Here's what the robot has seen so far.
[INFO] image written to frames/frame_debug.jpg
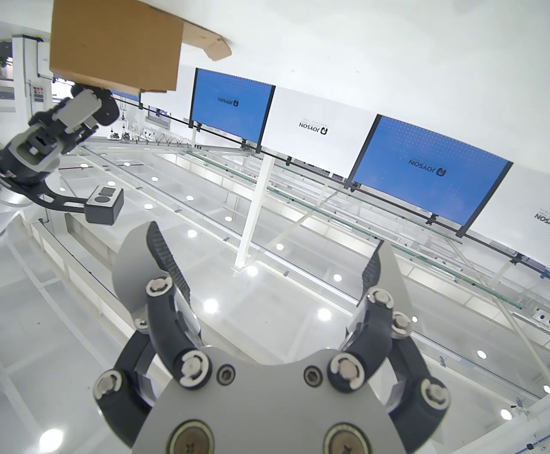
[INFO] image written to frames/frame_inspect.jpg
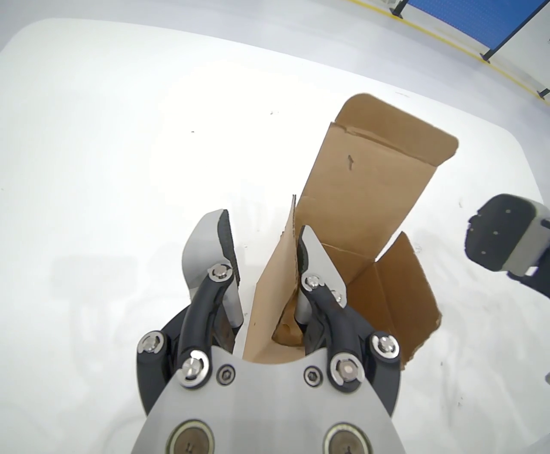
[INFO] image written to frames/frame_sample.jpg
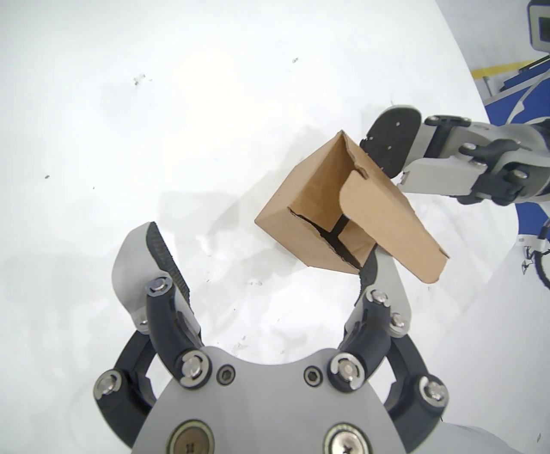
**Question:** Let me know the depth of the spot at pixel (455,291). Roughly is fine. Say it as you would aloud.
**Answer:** one foot

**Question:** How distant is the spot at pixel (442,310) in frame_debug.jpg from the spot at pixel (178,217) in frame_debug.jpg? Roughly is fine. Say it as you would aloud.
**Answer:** twenty-four feet

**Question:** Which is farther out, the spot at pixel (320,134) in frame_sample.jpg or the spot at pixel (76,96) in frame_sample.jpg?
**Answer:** the spot at pixel (320,134) in frame_sample.jpg

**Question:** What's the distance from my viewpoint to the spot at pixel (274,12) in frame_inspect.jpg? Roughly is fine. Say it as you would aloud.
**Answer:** five feet

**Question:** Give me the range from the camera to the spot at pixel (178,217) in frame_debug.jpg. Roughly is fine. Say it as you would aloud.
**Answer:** nineteen feet

